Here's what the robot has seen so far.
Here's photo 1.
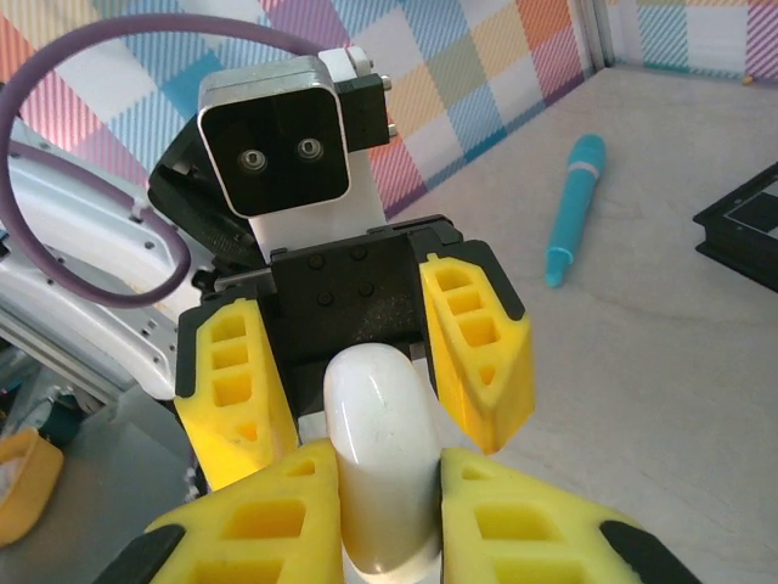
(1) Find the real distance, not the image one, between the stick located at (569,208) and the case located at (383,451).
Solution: 21 in
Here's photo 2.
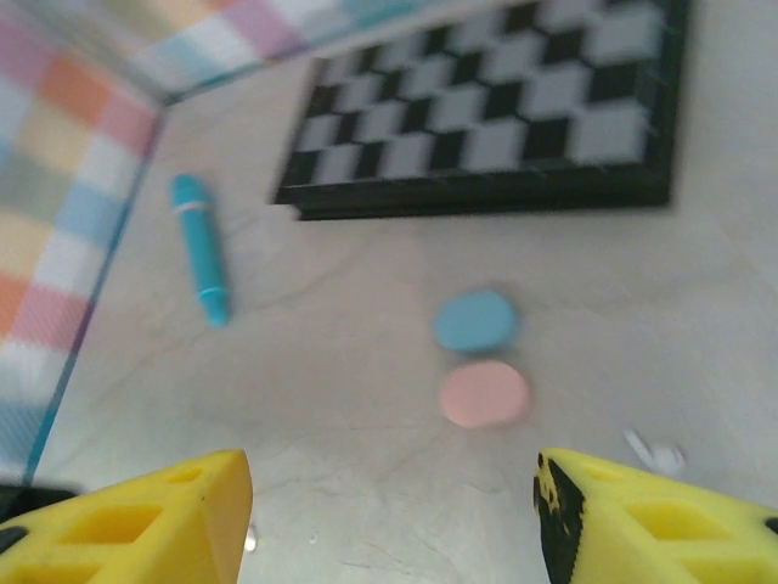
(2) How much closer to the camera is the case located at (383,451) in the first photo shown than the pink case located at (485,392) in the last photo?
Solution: 9 in
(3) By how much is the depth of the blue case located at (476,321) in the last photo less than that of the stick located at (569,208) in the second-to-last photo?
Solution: 8 in
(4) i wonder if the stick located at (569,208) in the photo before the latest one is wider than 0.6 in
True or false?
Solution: true
